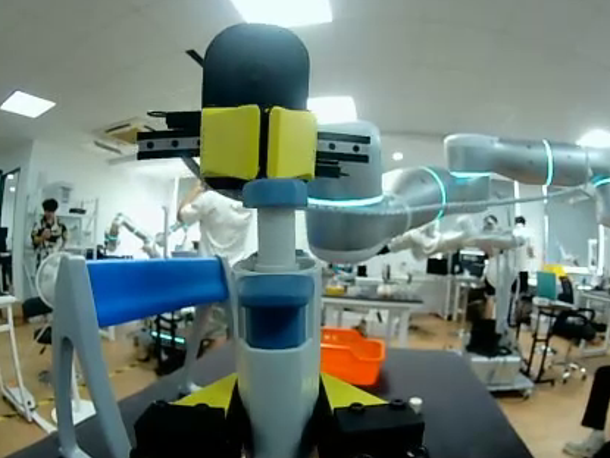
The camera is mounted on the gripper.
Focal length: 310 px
How much further from the lens than the point at (369, 281) is the point at (16, 260)? In metres, please.

approximately 0.84m

How much further from the lens than the point at (46, 332) is the point at (112, 141)? In metres, please.

approximately 2.36m

How much further from the lens than the point at (415, 297) is the point at (18, 188)? In metres, please.

approximately 1.24m

Need depth of the point at (11, 276) from the camera. In metres, please.

approximately 3.32m

